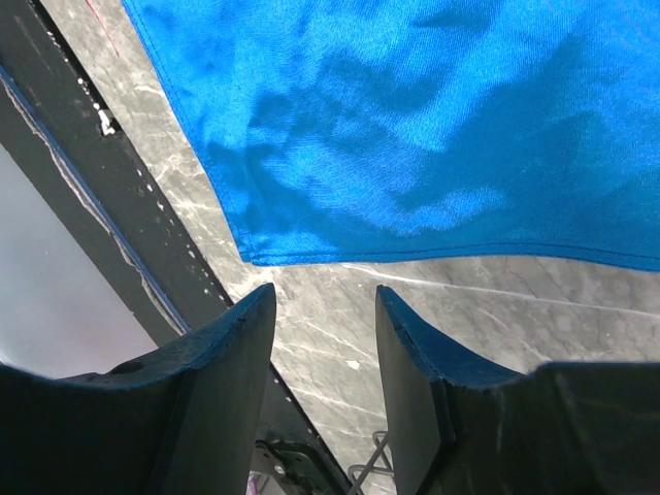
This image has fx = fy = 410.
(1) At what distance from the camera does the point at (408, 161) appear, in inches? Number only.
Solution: 7.2
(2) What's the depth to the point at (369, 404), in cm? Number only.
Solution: 29.0
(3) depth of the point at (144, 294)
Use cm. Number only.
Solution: 32.8
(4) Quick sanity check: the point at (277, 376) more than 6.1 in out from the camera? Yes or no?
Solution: yes
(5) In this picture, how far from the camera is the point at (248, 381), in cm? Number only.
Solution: 10.8
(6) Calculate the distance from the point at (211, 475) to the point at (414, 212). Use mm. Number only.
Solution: 143
